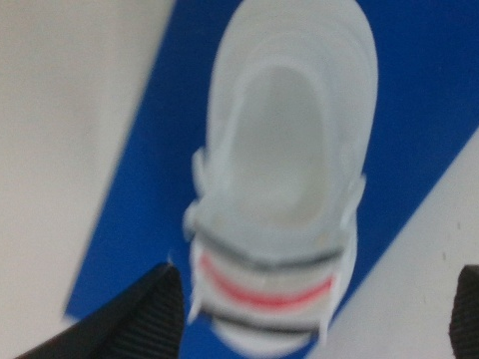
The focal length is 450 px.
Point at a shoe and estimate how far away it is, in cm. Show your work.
Position in the image: (269, 218)
Edge pixels: (193, 164), (363, 186)
Apparent span = sqrt((363 - 193)^2 + (186 - 164)^2) = 171 px
Real span ≈ 6.1 cm
Distance from the camera = focal length * real span / apparent span = 450 * 6.1 / 171 = 16.1 cm
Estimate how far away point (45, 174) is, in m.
0.166
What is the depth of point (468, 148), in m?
0.151
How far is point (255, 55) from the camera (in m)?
0.143
